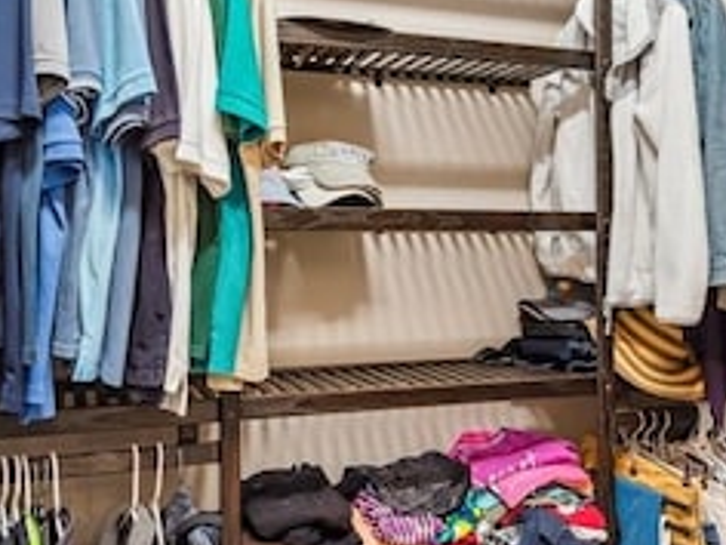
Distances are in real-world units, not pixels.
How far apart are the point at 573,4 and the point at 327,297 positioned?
931 millimetres

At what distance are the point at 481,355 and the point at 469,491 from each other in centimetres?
34

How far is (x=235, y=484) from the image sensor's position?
1.36m

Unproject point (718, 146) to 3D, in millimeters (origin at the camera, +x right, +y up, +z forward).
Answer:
(659, 239, 1525)

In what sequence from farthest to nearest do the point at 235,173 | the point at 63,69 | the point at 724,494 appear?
1. the point at 724,494
2. the point at 235,173
3. the point at 63,69

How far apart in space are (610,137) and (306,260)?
0.67 m

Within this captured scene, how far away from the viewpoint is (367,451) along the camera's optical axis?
5.95 ft

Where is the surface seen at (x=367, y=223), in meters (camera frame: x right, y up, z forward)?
(0.01, 0.09, 1.45)

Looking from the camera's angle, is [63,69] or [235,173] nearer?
[63,69]

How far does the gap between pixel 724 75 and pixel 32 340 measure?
131 centimetres

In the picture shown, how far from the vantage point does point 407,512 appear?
1.60 meters

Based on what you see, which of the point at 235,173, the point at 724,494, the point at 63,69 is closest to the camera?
the point at 63,69

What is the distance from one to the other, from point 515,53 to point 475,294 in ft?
1.92

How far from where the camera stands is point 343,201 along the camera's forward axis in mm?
1516

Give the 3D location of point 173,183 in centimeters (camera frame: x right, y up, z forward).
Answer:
(-30, 14, 127)

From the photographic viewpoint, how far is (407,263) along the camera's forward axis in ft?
6.03

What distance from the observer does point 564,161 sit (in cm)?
175

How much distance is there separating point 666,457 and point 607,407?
9.8 inches

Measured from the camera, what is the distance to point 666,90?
154cm

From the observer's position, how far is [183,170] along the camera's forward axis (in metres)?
1.26

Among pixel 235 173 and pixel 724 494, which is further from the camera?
pixel 724 494

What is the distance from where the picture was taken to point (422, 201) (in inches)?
72.4
